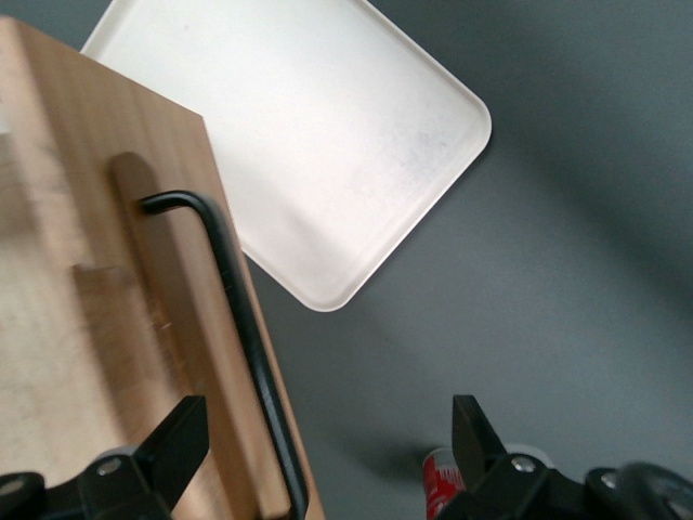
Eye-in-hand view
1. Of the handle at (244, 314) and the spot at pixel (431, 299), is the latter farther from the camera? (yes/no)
yes
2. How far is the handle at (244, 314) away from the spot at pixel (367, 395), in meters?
0.317
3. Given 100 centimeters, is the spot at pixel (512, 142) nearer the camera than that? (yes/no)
yes
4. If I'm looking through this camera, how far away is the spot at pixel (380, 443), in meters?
0.469
